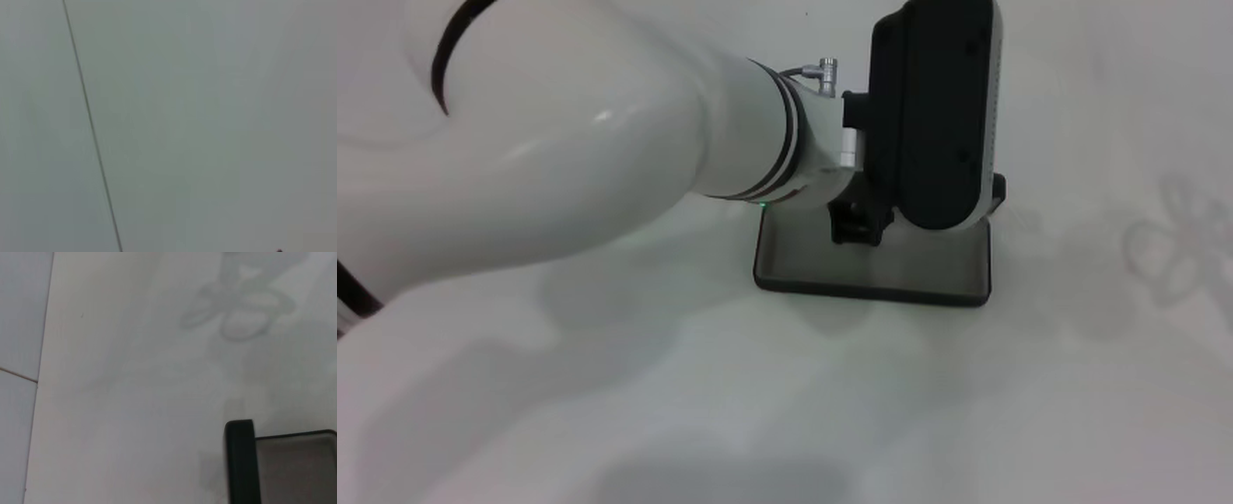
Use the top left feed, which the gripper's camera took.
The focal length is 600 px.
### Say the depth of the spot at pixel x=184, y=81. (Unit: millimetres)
Depth: 587 millimetres.

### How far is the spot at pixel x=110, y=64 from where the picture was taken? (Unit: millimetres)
It's 649 millimetres away.

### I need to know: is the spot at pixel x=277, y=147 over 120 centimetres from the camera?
Nope

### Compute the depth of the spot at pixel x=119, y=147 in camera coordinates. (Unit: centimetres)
I'd estimate 65.9 centimetres.

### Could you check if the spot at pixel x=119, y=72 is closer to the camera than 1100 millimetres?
Yep

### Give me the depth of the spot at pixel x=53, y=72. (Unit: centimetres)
Somewhere near 72.4 centimetres.

